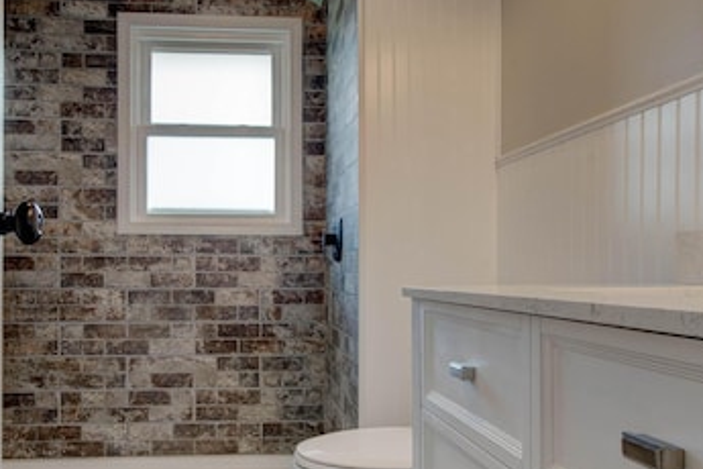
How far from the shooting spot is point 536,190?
78.9 inches

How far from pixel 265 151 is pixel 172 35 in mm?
704

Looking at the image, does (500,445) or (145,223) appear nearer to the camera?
(500,445)

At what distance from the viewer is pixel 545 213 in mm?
1943

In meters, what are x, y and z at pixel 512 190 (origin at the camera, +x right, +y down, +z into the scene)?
(0.52, -0.14, 2.18)

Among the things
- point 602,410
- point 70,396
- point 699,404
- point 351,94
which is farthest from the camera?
point 70,396

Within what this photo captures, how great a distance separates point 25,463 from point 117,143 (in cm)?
154

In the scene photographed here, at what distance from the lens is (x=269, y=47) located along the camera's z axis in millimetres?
3177

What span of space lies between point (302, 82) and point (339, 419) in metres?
1.58

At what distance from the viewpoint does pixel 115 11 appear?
9.87 feet

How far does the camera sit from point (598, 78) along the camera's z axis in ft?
5.53

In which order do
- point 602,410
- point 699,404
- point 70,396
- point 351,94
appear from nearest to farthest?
point 699,404, point 602,410, point 351,94, point 70,396

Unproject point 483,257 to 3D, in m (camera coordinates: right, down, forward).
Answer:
(0.45, 0.08, 2.28)

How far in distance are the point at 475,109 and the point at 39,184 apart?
6.48 feet

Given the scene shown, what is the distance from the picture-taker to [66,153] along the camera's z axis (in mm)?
2944

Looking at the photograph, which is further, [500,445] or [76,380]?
[76,380]

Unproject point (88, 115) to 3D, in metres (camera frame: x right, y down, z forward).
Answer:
(-1.23, -0.56, 2.97)

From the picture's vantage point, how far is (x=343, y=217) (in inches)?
103

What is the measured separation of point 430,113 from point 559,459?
166 centimetres

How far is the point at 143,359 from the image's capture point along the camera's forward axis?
2.97 meters

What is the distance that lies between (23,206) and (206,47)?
2.51m

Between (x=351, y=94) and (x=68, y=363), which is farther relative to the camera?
(x=68, y=363)

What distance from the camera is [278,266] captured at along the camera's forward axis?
3092mm
